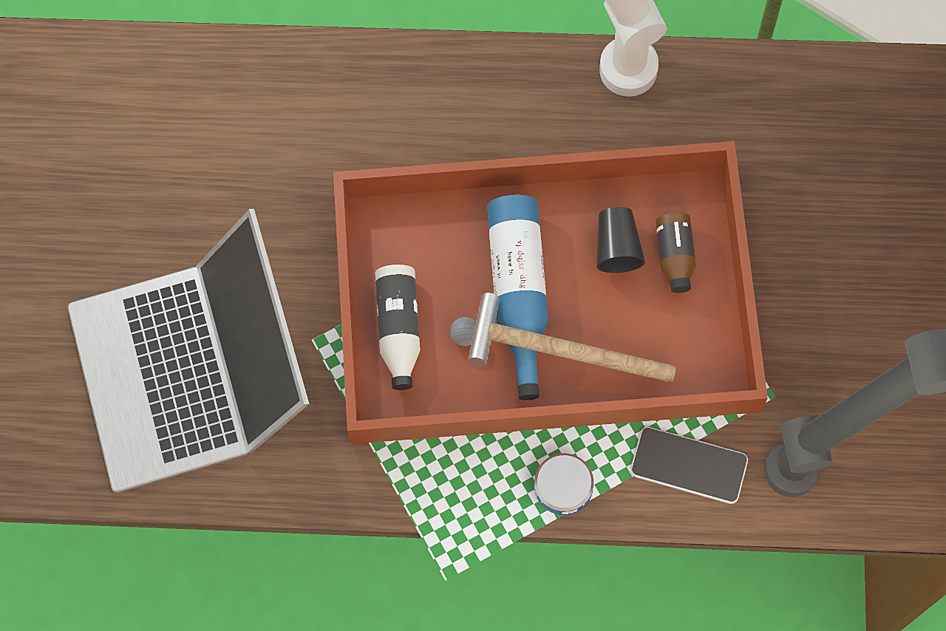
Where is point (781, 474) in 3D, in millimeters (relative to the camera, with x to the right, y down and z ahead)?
(440, 227, 2661)

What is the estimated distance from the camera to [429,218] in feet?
9.293

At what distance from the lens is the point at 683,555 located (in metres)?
3.508

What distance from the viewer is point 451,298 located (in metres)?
2.791

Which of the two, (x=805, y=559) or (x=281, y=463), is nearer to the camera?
(x=281, y=463)

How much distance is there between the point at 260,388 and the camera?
2.670 metres

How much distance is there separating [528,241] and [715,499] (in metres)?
0.461

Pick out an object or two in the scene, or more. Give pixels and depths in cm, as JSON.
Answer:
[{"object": "can", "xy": [564, 484], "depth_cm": 266.4}, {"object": "bottle", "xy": [519, 278], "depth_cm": 271.8}]

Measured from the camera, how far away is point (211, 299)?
277.3 centimetres

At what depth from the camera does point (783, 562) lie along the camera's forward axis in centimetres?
349.9

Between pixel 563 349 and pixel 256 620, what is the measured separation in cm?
109.6

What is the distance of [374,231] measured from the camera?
2.828 m

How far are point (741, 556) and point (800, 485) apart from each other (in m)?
0.876

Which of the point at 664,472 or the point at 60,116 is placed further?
the point at 60,116

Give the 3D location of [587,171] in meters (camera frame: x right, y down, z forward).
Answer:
(0.174, -0.217, 2.818)

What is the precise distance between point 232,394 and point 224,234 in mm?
259

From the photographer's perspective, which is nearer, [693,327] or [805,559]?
[693,327]

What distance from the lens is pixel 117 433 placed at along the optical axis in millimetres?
2727
